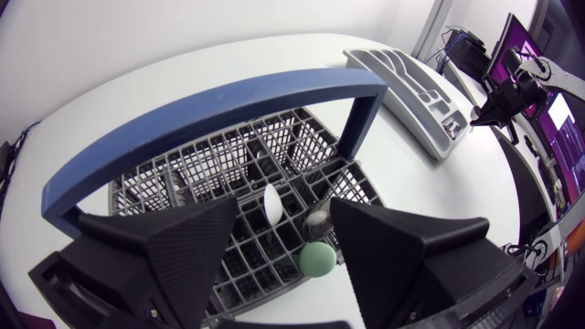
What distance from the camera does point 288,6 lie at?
1.813ft

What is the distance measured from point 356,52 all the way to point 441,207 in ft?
1.424

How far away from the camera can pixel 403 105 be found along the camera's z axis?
0.383 m

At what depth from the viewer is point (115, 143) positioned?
5.7 cm

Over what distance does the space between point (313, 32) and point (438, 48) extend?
1.136m

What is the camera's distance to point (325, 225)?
0.431 feet

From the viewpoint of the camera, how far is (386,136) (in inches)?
15.16

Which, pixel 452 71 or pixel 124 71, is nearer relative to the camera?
pixel 124 71

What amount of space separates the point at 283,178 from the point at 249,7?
562mm

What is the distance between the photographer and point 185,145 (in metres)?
0.174

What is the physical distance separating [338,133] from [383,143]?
0.096 metres

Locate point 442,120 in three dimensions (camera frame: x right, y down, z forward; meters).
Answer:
(0.390, -0.071, 0.396)

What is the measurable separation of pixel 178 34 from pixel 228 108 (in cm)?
55.9

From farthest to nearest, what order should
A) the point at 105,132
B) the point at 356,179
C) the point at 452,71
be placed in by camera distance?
the point at 452,71, the point at 105,132, the point at 356,179

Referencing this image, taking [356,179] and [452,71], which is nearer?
[356,179]

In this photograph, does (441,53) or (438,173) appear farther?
(441,53)

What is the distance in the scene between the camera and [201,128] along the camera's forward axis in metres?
0.067

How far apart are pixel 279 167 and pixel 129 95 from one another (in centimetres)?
43.6

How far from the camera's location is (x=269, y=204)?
0.427ft

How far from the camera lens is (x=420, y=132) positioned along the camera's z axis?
365 mm

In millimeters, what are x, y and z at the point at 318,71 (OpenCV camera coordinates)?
(17, -38, 95)

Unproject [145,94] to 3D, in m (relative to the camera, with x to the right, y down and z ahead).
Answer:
(-0.311, -0.123, 0.380)

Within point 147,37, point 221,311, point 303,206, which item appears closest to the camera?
point 221,311
